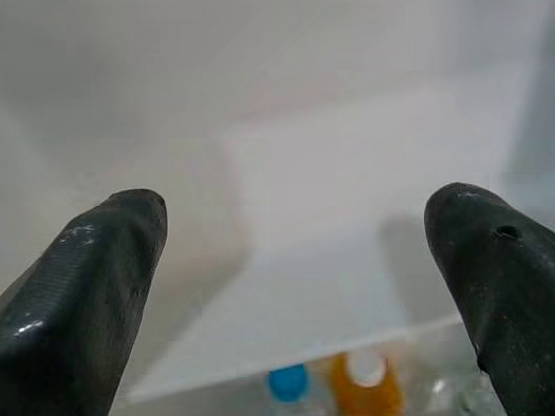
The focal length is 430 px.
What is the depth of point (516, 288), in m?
0.068
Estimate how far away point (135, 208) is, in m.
0.083
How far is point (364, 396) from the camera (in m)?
0.373
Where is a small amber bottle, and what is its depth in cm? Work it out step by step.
Pixel: (365, 384)
Opposite edges: (337, 403), (398, 388)
Span in pixels = √((398 - 337)² + (403 - 388)²) = 63 px
Real span ≈ 5.8 cm
Depth = focal length · real span / span in pixels = 430 · 5.8 / 63 = 39.6 cm
